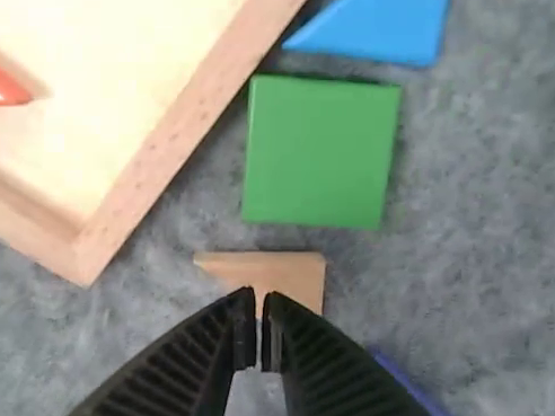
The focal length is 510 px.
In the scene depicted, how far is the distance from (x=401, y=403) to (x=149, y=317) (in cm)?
8.3

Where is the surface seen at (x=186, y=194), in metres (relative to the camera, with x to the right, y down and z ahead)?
(-0.024, -0.004, 0.136)

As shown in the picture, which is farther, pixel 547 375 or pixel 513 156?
pixel 547 375

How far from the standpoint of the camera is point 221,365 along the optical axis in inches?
4.05

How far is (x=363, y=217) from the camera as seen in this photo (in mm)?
130

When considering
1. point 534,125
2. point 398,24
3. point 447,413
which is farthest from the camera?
point 447,413

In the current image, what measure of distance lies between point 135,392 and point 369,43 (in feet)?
0.281

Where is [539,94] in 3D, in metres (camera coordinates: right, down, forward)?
(0.067, -0.029, 0.133)

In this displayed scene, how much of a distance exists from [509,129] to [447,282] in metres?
0.046

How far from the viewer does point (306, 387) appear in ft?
0.306

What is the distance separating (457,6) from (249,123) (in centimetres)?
5.7

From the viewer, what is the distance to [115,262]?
141 mm

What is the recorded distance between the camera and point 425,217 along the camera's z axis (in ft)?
0.467

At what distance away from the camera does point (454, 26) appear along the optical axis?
0.126m

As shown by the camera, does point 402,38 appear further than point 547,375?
No

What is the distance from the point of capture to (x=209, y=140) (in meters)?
0.132

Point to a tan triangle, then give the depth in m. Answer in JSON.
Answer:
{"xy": [271, 273], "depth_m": 0.137}

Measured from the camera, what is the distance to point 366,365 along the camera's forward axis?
0.319 feet
